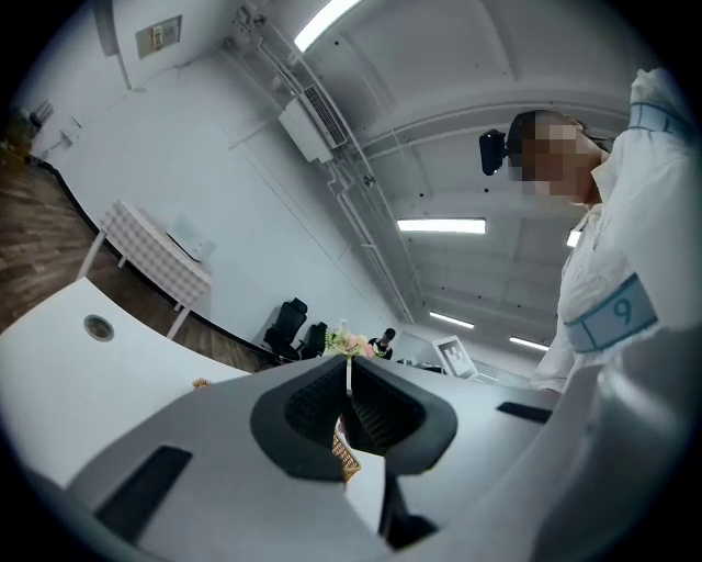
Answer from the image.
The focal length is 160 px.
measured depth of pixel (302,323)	8 ft
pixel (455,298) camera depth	14 ft
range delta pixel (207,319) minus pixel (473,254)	-3 ft
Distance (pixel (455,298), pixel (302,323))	13 ft
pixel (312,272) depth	9 ft
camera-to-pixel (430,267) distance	13 ft
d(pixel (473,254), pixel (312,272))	10 ft
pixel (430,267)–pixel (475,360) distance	9 ft
